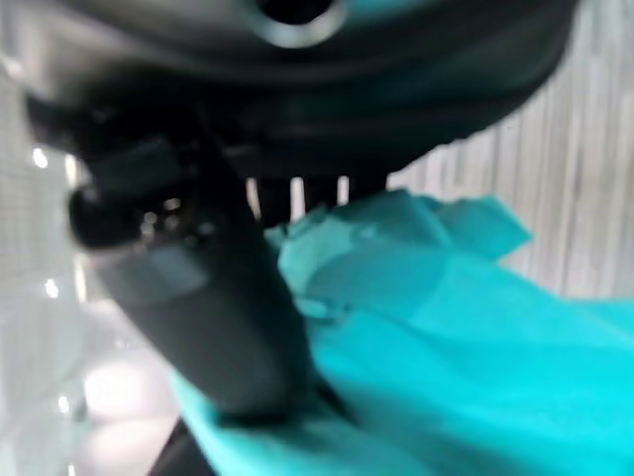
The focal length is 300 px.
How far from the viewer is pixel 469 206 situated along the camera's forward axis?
133 millimetres

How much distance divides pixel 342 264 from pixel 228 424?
0.06 metres

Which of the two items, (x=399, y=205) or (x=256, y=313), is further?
(x=399, y=205)

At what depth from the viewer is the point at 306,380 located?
0.08 m

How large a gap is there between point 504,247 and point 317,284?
3.22 inches

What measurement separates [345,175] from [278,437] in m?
0.07

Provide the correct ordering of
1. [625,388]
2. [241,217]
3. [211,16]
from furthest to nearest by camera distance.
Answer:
[625,388]
[241,217]
[211,16]

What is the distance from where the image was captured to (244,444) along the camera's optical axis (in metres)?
0.07

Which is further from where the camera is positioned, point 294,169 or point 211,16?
point 294,169

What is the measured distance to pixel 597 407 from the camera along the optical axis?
0.283 ft

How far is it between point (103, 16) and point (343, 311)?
8.2cm

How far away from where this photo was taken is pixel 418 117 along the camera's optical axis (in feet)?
0.19

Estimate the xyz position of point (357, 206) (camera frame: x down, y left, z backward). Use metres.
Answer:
(-0.017, -0.016, -0.116)

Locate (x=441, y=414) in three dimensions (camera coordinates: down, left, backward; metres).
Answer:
(0.048, -0.036, -0.087)

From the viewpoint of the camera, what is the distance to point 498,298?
0.10 metres

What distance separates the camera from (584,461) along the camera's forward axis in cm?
8.2

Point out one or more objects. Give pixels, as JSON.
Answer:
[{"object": "teal cloth", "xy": [447, 327]}]

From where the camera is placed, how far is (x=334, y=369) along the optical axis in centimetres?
8.9
